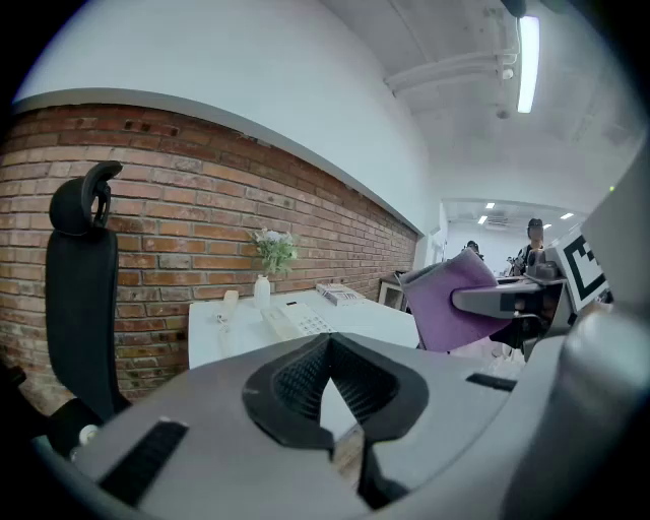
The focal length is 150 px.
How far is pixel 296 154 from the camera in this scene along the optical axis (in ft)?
2.093

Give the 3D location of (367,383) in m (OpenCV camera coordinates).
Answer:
(0.021, 0.065, 0.066)

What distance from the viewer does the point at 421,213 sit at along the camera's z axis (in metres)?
2.063

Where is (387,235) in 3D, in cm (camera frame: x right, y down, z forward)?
(65.1, -25.5, 155.8)

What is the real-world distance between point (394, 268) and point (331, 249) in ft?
3.996

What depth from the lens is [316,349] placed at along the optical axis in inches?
3.42

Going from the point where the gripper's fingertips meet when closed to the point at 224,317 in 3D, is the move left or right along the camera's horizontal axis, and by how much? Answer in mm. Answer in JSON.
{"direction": "left", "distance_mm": 306}

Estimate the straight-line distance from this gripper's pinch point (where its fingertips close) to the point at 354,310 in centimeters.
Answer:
60.7

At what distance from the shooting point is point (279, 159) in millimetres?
636

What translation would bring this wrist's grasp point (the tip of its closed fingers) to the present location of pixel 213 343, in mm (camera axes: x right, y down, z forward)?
(-288, 158, 192)

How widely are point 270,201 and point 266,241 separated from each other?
21.7 centimetres

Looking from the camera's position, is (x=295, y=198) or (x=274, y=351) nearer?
(x=274, y=351)

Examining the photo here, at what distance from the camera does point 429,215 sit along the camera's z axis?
96.33 inches

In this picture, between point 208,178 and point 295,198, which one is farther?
point 295,198

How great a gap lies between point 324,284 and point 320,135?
31.35 inches

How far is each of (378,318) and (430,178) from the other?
10.049 ft

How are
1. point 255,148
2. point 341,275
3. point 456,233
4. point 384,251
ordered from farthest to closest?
1. point 456,233
2. point 384,251
3. point 341,275
4. point 255,148

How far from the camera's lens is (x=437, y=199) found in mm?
2354

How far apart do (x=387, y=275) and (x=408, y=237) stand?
0.864 meters

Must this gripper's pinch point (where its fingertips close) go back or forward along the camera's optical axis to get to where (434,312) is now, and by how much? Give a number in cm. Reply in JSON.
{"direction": "forward", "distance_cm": 6.4}

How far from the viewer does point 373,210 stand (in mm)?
1281

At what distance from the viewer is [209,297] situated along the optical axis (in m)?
0.514

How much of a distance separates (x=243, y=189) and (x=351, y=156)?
616 mm

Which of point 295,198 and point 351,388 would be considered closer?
point 351,388

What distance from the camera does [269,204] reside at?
64.7 cm

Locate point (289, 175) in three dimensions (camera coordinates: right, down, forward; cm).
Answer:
(-17.9, -41.4, 69.1)

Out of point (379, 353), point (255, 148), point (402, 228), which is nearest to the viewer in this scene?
point (379, 353)
